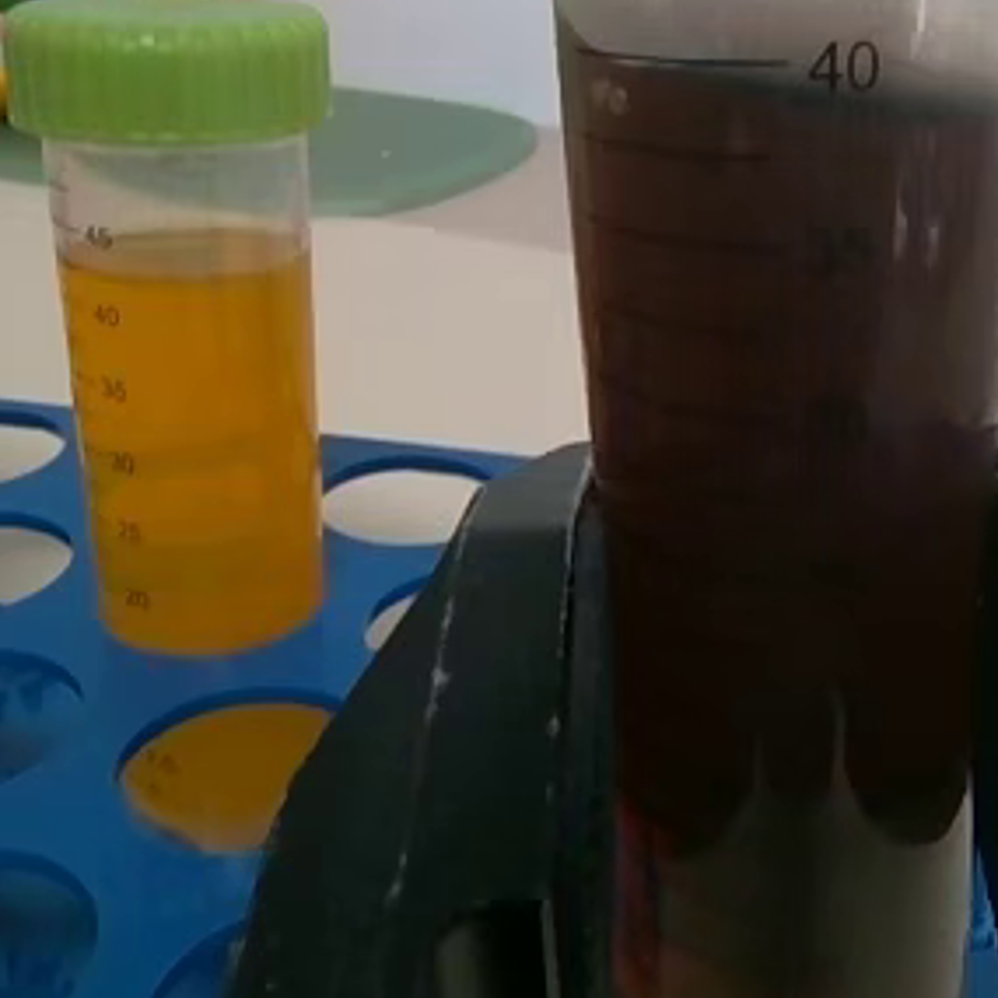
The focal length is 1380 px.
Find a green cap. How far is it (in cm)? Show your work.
Location: (141, 64)
Edge pixels: (8, 68), (327, 68)
Size in pixels = 327 - 8 = 319 px
Actual size ≈ 3.2 cm
Depth = focal length × actual size / size in pixels = 1380 × 3.2 / 319 = 13.8 cm
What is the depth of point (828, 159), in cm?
7.0
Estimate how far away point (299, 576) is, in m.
0.167
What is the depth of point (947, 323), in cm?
7.4
